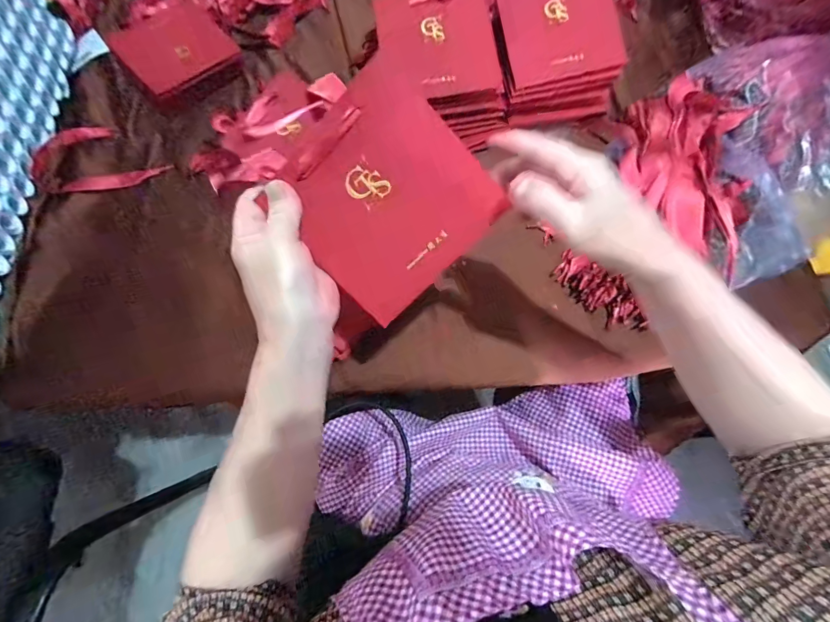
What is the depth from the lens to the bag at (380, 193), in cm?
29.1
